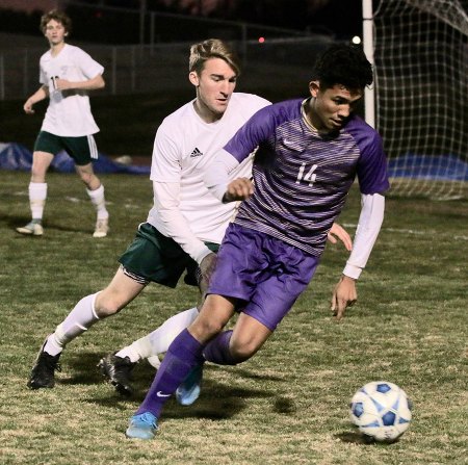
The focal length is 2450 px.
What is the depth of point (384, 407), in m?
10.039
